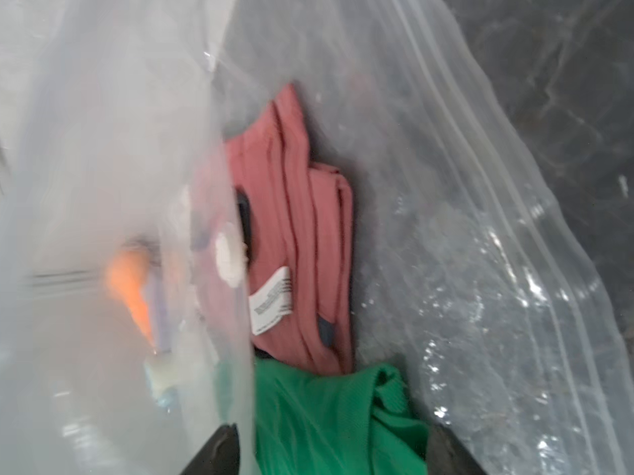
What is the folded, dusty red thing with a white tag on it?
A piece of fabric, likely clothing

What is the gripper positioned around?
The gripper's fingers are on either side of the green cloth.

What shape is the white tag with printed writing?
The tag is roughly rectangular.

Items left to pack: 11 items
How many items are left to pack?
11 items

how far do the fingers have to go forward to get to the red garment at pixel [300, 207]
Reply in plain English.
16.7cm more.

